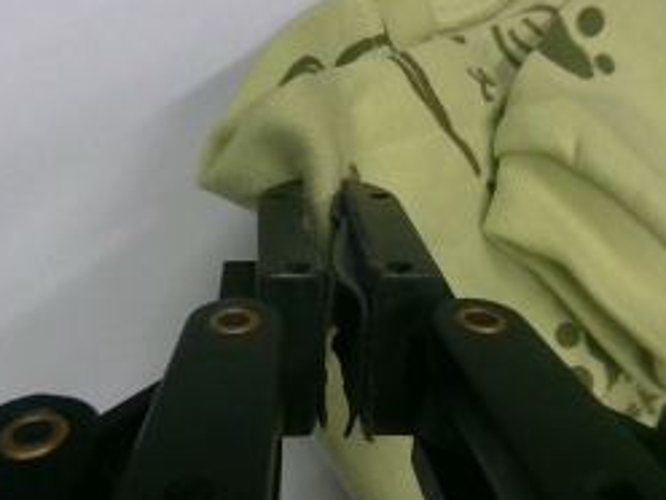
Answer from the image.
[request] Please verify whether the lens is less than 3 inches from pixel (401, 22).
[reply] no
[request] Figure out whether pixel (632, 25) or pixel (71, 283) is nearer the camera.
[reply] pixel (71, 283)
[request] What's the z-distance of pixel (441, 211) from the camera in inches? Write numbers in words.
[reply] five inches
[request] Which of pixel (404, 130) and pixel (310, 275) is at the greater distance from the camera?
[reply] pixel (404, 130)
[request] Can you tell how far pixel (441, 90) is from the camera in inches? Write numbers in words.
[reply] five inches
